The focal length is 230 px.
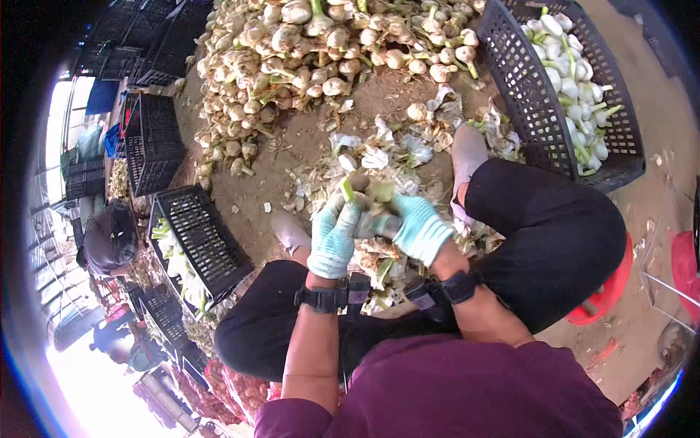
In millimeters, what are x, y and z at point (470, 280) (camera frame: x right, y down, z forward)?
(120, 67, 248)

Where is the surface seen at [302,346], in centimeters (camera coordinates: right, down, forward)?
(-9.3, 16.5, 26.6)

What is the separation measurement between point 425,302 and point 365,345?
9.88 inches

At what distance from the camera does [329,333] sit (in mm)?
284

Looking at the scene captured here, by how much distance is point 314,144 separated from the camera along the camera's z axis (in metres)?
0.576

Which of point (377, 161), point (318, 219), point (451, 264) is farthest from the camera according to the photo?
point (377, 161)

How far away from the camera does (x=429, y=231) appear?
259 millimetres

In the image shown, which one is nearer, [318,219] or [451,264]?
[451,264]

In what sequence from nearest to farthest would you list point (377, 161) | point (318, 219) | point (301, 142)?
point (318, 219), point (377, 161), point (301, 142)

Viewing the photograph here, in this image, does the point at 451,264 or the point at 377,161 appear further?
the point at 377,161

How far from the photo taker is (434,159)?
531 mm

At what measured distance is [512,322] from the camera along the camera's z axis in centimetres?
22.9

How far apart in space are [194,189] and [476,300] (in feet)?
3.225

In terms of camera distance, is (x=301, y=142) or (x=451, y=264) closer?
(x=451, y=264)

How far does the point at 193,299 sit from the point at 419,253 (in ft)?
2.602

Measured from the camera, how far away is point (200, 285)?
0.564 meters

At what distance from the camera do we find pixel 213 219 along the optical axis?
0.716m

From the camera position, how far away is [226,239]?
2.352 ft

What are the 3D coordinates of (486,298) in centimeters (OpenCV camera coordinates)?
(14.5, 9.0, 24.4)

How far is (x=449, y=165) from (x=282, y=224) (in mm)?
487

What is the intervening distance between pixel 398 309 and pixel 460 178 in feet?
1.035

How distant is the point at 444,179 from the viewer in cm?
53.8

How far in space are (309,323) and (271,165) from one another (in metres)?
0.524
